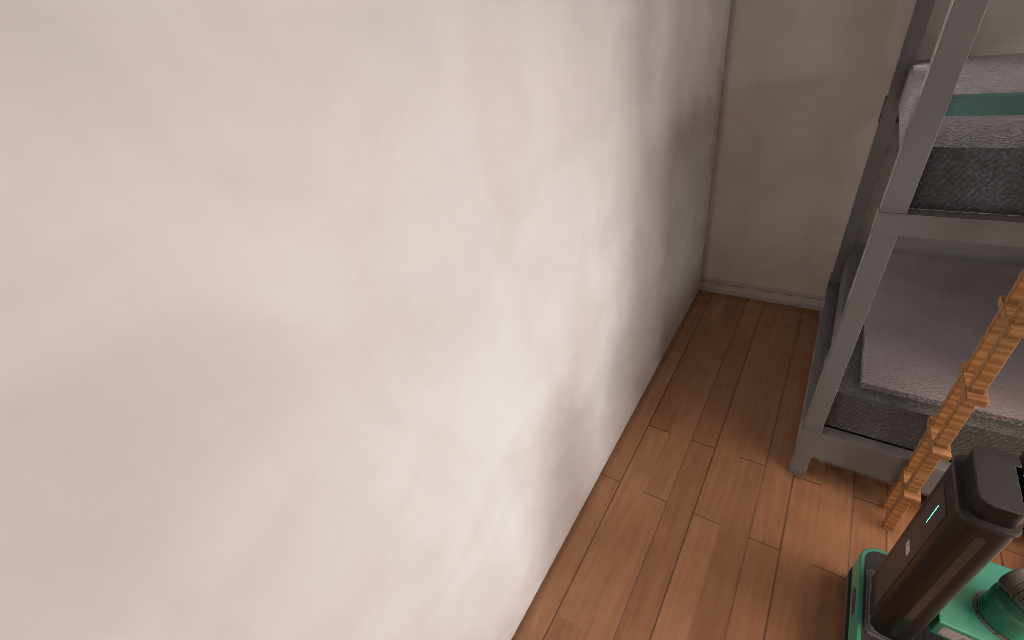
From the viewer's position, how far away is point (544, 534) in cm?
198.9

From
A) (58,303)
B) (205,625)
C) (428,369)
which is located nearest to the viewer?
(58,303)

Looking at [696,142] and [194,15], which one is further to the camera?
[696,142]

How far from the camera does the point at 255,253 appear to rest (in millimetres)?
678

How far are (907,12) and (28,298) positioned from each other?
3.496 m

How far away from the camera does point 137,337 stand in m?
0.578

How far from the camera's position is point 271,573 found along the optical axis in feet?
2.723

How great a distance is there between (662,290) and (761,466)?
1133 millimetres

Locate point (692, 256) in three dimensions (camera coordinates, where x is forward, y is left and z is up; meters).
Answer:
(3.288, -1.349, 0.475)

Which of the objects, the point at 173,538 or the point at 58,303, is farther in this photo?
the point at 173,538

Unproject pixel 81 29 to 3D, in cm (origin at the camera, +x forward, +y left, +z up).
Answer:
(47.7, 46.6, 31.5)

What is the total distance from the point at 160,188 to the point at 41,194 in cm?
11.0

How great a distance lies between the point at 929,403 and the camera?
1868mm

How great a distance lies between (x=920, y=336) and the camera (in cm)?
213.9

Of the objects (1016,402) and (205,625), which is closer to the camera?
(205,625)

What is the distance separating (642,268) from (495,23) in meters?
1.565

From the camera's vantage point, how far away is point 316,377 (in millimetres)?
817

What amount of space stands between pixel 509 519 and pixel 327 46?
5.057ft

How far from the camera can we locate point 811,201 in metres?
2.978

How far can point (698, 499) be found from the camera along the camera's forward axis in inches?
90.98

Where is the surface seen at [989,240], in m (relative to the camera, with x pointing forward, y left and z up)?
(1.377, -1.494, 0.249)

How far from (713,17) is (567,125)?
1732 millimetres

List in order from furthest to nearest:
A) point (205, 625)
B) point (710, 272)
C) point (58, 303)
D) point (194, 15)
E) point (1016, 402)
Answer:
point (710, 272)
point (1016, 402)
point (205, 625)
point (194, 15)
point (58, 303)
